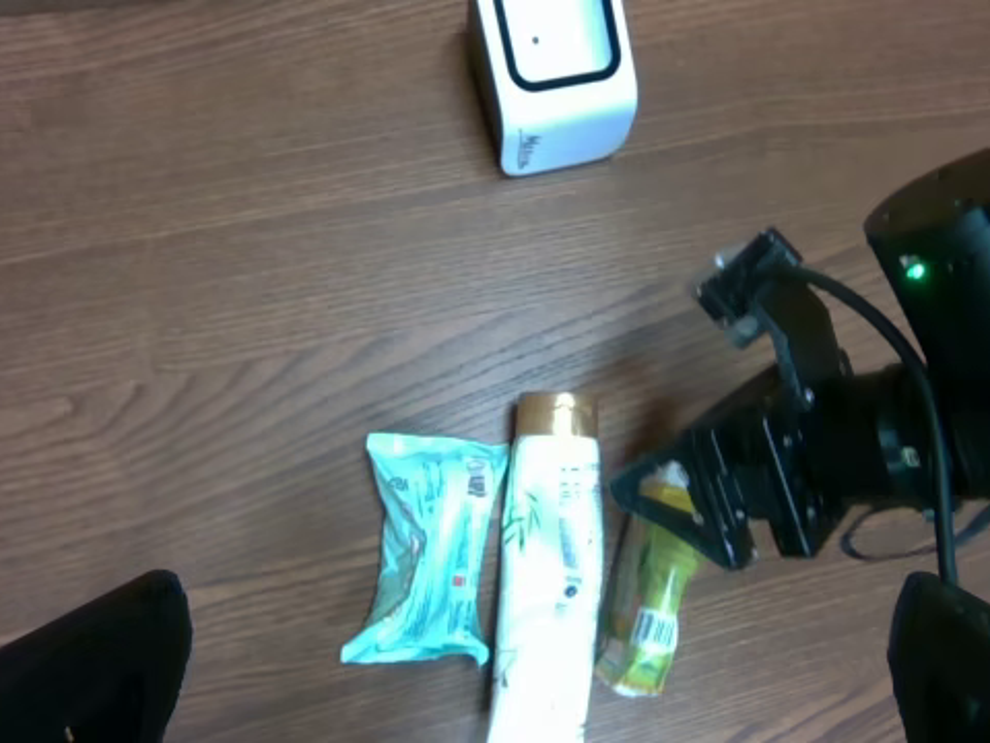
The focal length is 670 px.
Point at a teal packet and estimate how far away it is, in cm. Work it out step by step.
Location: (436, 473)
Opposite edges: (414, 658), (436, 438)
Size in pixels = √((436 − 414)² + (658 − 438)²) = 221 px
Real size ≈ 12.1 cm
Distance = focal length × real size ÷ size in pixels = 670 × 12.1 ÷ 221 = 36.7 cm
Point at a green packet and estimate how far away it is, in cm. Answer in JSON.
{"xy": [656, 558], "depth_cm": 36.8}
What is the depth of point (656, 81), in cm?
49.0
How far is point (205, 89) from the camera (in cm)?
43.9
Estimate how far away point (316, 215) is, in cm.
43.3
